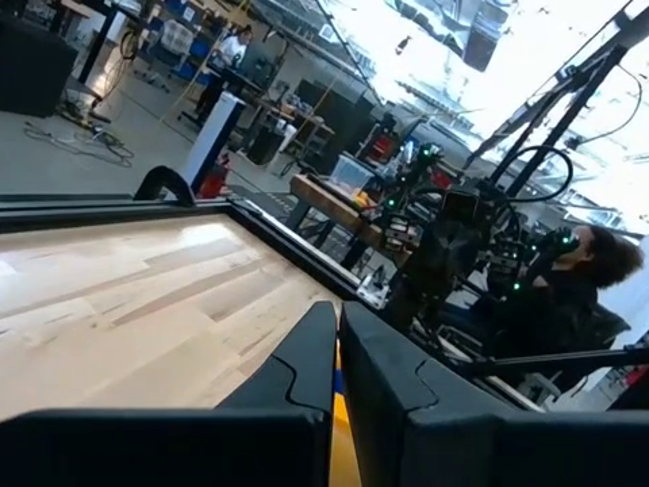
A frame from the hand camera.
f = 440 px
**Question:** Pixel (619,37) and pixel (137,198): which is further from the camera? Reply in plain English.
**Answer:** Pixel (619,37).

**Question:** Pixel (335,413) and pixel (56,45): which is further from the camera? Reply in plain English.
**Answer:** Pixel (56,45).

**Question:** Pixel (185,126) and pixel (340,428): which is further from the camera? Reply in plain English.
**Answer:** Pixel (185,126).

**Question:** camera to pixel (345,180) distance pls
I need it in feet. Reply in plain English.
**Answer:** Approximately 7.9 feet.

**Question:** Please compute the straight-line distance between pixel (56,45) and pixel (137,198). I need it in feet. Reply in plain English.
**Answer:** They're about 10.4 feet apart.

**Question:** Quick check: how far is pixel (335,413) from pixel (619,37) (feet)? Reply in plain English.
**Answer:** That's roughly 10.2 feet.

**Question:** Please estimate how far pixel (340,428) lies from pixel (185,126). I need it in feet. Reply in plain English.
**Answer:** My estimate is 17.1 feet.

